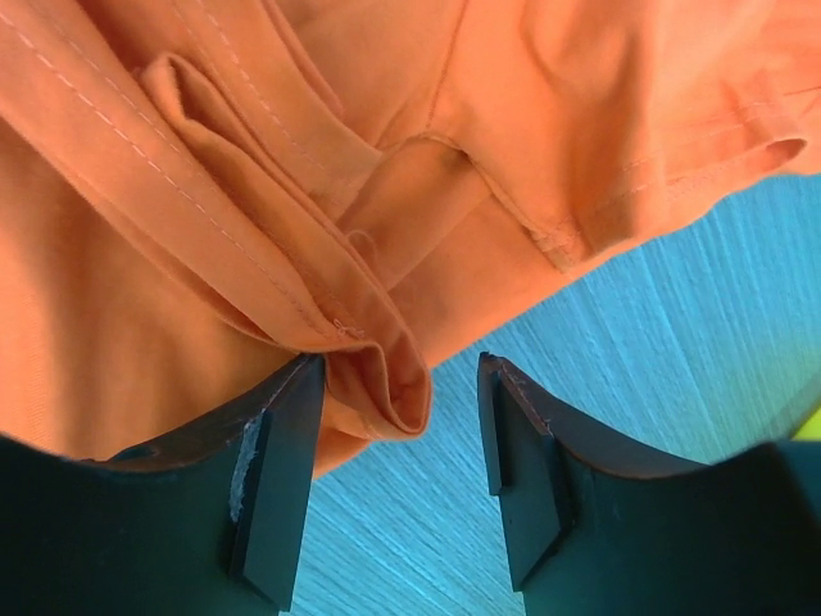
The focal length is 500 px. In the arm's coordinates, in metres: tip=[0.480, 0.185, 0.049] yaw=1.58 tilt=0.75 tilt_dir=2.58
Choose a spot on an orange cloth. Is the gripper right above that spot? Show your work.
Orange cloth: pixel (246, 185)
Where the gripper would land: (403, 368)
Error right in the picture ~ -0.041 m
Error up in the picture ~ 0.053 m
Picture right, in the arm's axes = (cos(yaw), sin(yaw)) = (cos(1.58), sin(1.58)) = (-0.009, 1.000)
Picture up, in the arm's axes = (-sin(yaw), cos(yaw)) = (-1.000, -0.009)
Move = error right * picture right + error up * picture up = -0.041 * (-0.009, 1.000) + 0.053 * (-1.000, -0.009) = (-0.053, -0.041) m
New position = tip + move = (0.480, 0.185) + (-0.053, -0.041) = (0.427, 0.144) m
Length of the move = sqrt((-0.053)**2 + (-0.041)**2) = 0.067 m
Lined up (within 0.02 m)? 0.067 >= 0.02, so no
